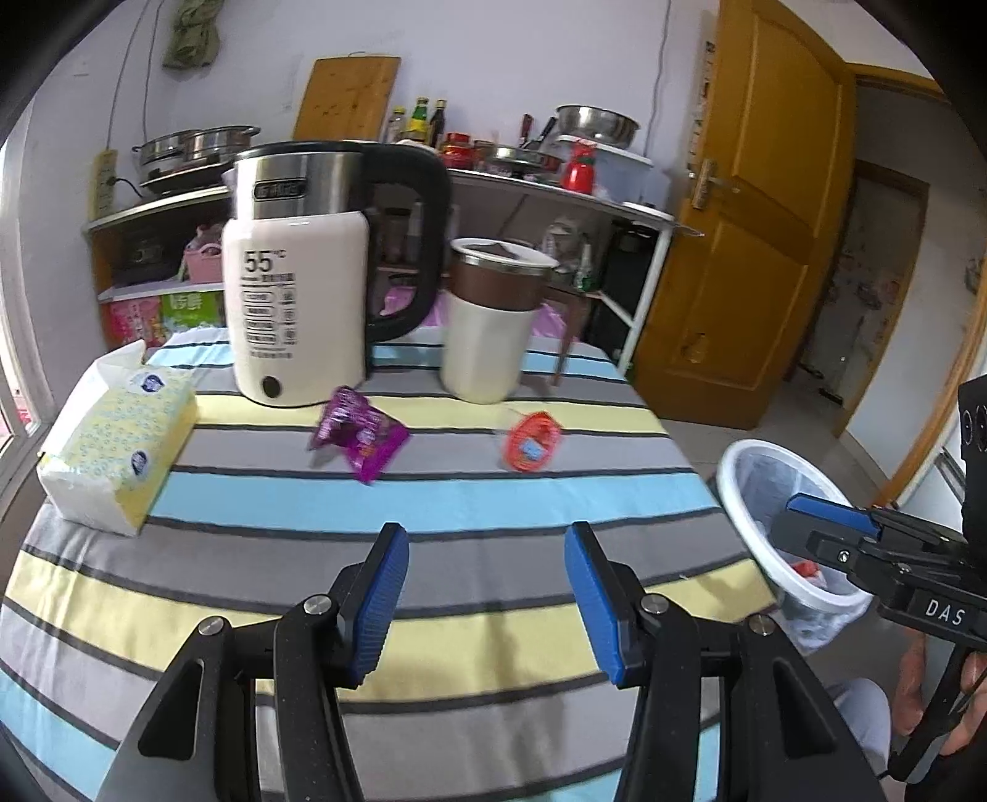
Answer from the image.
Query: Which direction, left or right as seen in the image, should the purple snack wrapper at <364, 435> be nudged to get it farther from the round red wrapper at <530, 441>?
Result: left
Query: With pixel x growing to the right, is the x of the round red wrapper at <530, 441> minus the x of the white kettle positive or negative?
Result: positive
Query: If the image were displayed upside down on a monitor, which of the white kettle or the round red wrapper at <530, 441> would a viewer see further up the screen?
Result: the round red wrapper
Query: If I exchange the positions of the white kettle and the cream-and-brown jug, which way does the cream-and-brown jug travel in this photo, left or right?
Result: left
